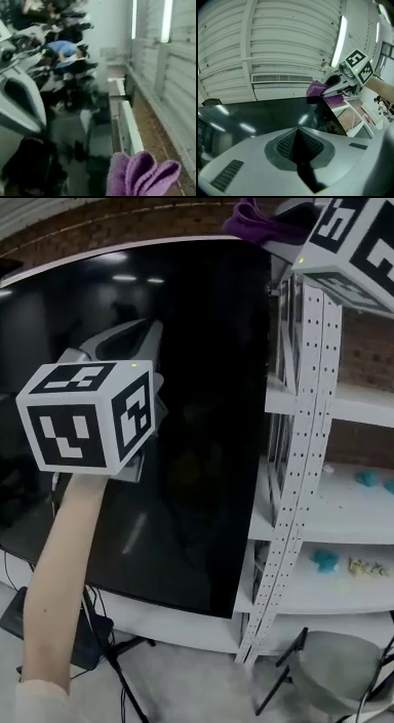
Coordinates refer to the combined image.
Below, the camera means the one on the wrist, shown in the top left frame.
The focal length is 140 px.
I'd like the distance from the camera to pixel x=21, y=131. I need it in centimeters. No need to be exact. The depth is 17 centimeters.
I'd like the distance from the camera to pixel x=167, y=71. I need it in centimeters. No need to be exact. The depth is 257 centimeters.
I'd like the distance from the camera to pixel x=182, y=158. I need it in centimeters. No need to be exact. The depth is 120 centimeters.
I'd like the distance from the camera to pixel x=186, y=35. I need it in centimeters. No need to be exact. The depth is 182 centimeters.
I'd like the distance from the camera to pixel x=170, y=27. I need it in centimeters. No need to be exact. The depth is 165 centimeters.
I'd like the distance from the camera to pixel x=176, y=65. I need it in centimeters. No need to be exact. The depth is 221 centimeters.
